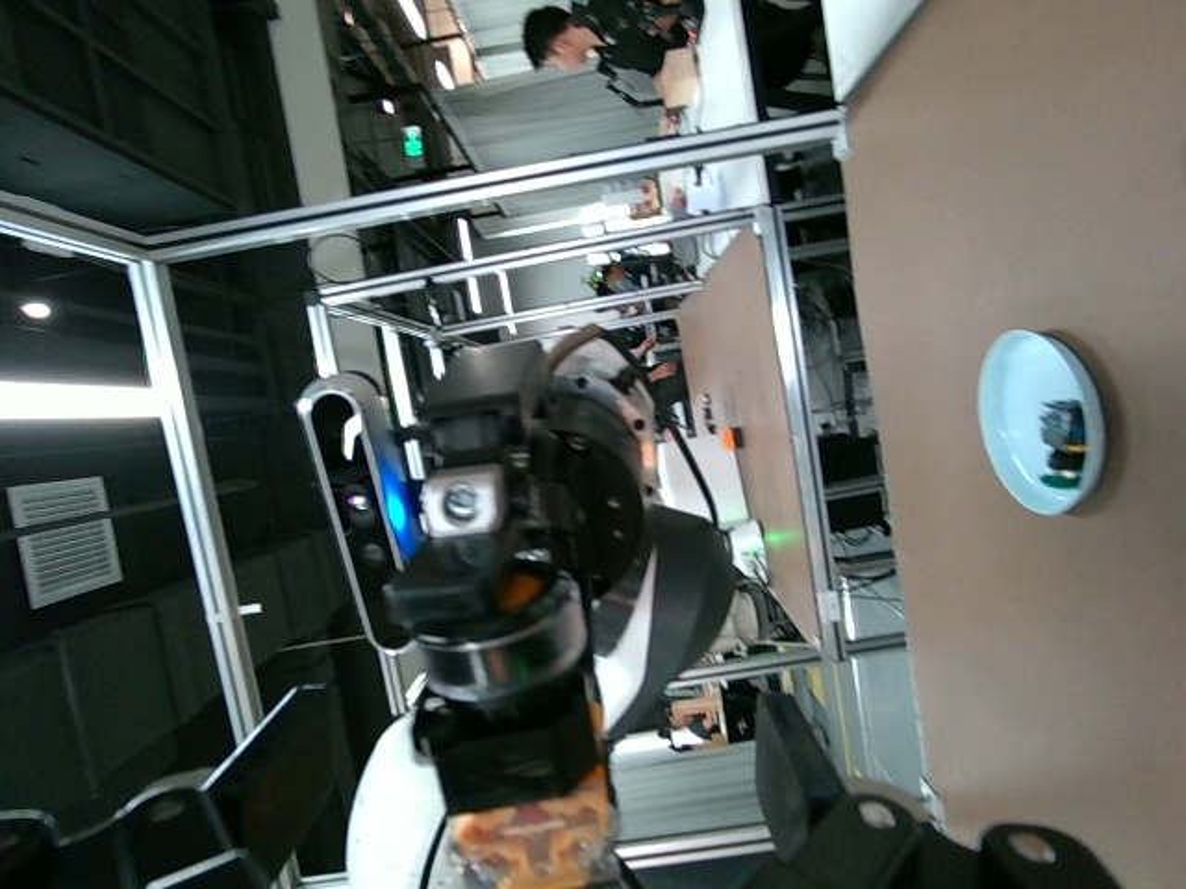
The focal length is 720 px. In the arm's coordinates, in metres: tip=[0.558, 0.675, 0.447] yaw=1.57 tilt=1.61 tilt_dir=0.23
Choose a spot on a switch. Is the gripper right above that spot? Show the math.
Switch: at (529, 836)
Going straight down, the gripper lands: right of the image
Offset right in the image ≈ 0.009 m, after correcting for the viewing angle (in raw pixels, the point is left of the landing spot)
Offset up in the image ≈ 0.026 m
Image right, in the arm's axes = (cos(yaw), sin(yaw)) = (cos(1.57), sin(1.57)) = (0.001, 1.000)
Image up, in the arm's axes = (-sin(yaw), cos(yaw)) = (-1.000, 0.001)
Move = offset right * image right + offset up * image up = 0.009 * (0.001, 1.000) + 0.026 * (-1.000, 0.001) = (-0.026, 0.009) m
New position = tip + move = (0.558, 0.675) + (-0.026, 0.009) = (0.532, 0.684) m
Distance to move = sqrt((-0.026)^2 + 0.009^2) = 0.028 m
Lined up (within 0.02 m)? 0.028 >= 0.02, so no
